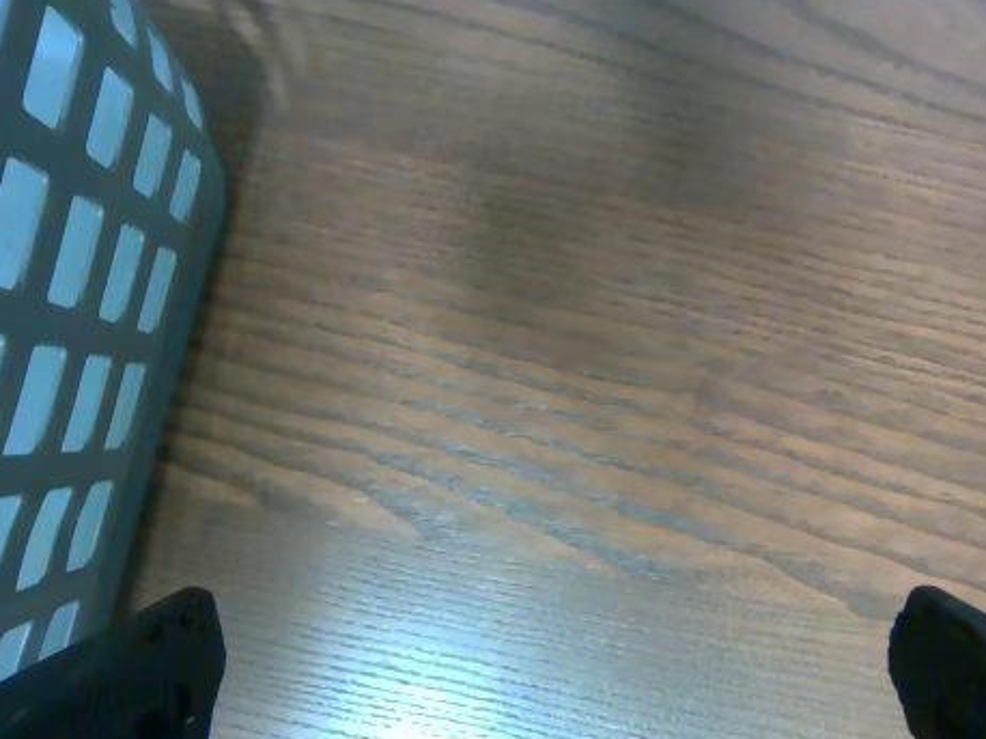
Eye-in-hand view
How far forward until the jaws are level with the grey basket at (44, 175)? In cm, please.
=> 8.2 cm
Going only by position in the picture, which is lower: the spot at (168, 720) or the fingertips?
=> the spot at (168, 720)
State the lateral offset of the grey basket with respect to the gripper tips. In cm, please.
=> 10.9 cm to the left
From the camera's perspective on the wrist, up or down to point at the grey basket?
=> up
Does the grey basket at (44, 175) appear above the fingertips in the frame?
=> yes
